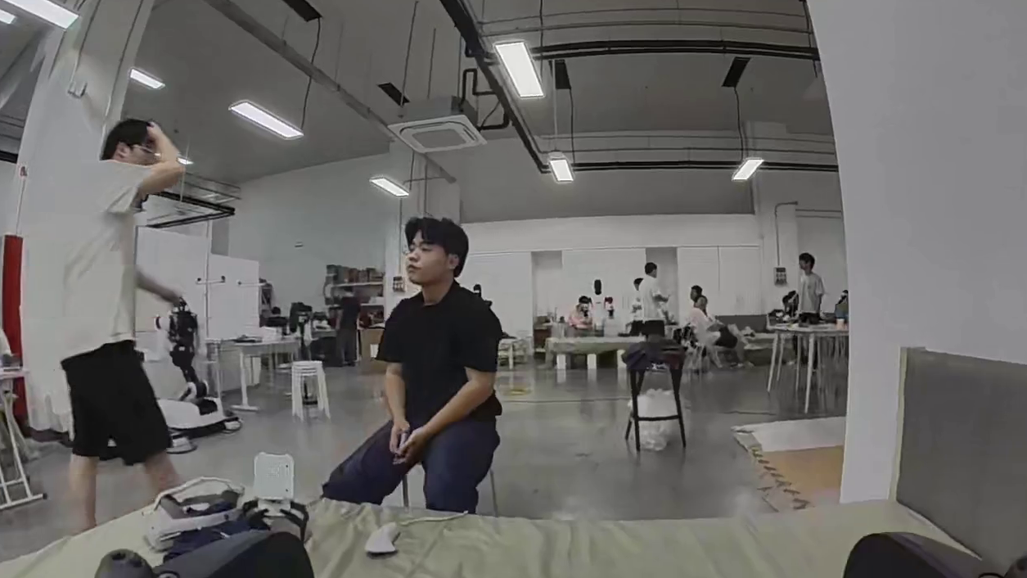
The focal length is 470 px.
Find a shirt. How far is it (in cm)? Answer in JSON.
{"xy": [450, 336], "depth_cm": 155.2}
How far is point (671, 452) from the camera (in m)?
3.14
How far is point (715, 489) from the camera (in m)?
2.36
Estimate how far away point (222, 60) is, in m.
5.09
